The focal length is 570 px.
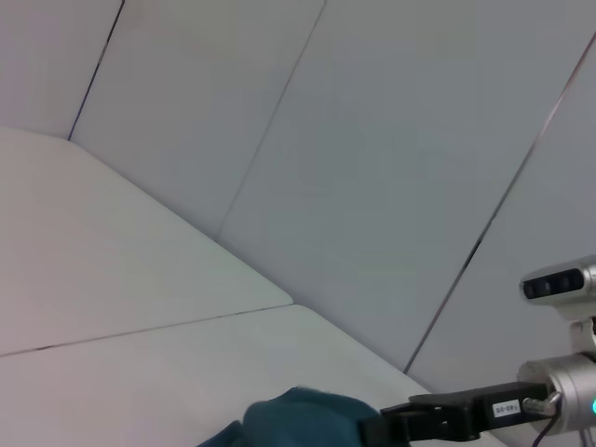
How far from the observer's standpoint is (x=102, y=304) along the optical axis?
580 millimetres

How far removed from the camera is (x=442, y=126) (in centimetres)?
79.5

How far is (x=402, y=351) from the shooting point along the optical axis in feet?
2.675

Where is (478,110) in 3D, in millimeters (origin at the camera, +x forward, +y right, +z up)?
(771, 252, 158)

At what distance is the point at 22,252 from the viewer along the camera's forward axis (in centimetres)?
60.3

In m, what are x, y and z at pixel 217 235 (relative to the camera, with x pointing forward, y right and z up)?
(0.976, -0.128, -0.013)

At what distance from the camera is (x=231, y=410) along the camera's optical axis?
0.513m

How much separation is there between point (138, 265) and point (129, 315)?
0.139 metres

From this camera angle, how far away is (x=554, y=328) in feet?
2.367

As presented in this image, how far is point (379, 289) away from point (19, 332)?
0.506 m

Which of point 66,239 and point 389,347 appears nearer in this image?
point 66,239

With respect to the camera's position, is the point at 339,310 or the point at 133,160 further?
the point at 133,160

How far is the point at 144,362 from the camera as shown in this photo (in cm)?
51.7

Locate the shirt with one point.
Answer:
(298, 422)

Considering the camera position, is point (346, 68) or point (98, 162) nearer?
point (346, 68)

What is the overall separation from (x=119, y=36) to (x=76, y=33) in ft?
0.260

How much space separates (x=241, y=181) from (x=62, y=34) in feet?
1.347

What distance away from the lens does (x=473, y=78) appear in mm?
776
